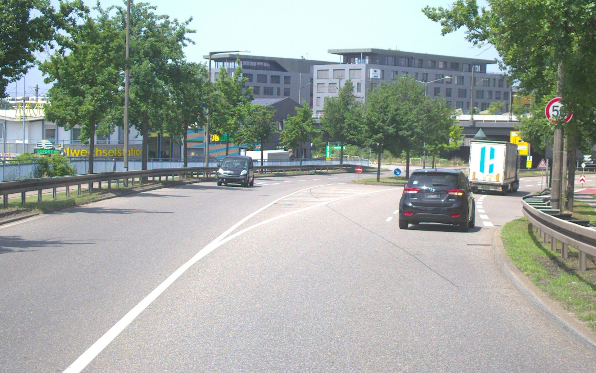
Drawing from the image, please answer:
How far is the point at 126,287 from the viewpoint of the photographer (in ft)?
42.3

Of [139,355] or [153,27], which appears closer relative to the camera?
[139,355]

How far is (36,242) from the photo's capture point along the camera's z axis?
1888 centimetres

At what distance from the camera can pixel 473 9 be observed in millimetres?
27974

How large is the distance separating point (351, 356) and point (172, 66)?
44992 mm

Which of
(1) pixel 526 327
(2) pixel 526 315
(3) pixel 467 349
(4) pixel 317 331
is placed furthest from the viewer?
(2) pixel 526 315

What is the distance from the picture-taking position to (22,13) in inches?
1054

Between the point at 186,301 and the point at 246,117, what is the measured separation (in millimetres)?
66716

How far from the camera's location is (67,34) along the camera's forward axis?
1156 inches

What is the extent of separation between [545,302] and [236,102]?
5447 centimetres

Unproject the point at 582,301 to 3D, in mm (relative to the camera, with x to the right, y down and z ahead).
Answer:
(3088, 1273, 11485)

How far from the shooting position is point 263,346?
353 inches

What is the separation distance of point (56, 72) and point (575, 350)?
34528mm

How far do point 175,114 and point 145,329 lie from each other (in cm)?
5461

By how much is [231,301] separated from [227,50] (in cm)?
6036

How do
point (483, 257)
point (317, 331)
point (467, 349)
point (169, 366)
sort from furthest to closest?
point (483, 257) > point (317, 331) > point (467, 349) > point (169, 366)

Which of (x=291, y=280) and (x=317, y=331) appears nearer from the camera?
(x=317, y=331)

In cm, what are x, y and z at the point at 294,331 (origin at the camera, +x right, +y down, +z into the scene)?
(-1, 137, 984)

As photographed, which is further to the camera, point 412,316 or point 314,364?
point 412,316

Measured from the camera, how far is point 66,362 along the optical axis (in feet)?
26.6

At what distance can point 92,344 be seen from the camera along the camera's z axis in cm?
892

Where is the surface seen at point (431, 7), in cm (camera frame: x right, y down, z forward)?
(370, -474, 2901)

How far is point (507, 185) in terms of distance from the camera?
77.2 meters
